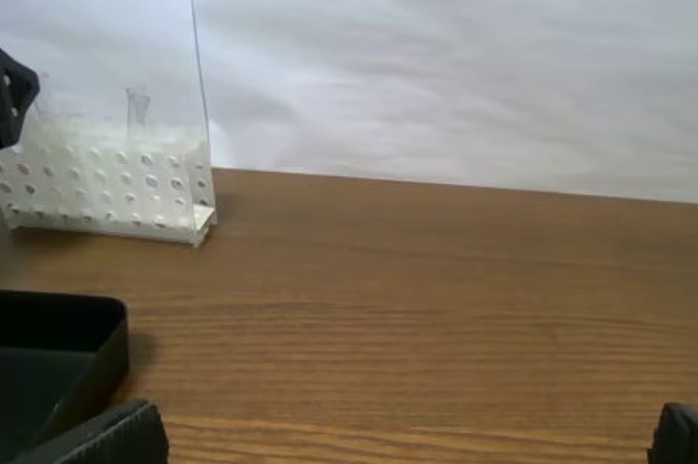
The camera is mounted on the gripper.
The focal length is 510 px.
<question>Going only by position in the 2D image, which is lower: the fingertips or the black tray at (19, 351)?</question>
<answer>The fingertips</answer>
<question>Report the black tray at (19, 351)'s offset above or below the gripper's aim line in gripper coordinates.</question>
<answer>Down: 5.1 inches</answer>
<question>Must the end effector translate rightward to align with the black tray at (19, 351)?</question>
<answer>No</answer>
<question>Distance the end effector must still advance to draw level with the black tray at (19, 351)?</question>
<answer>7.6 inches</answer>
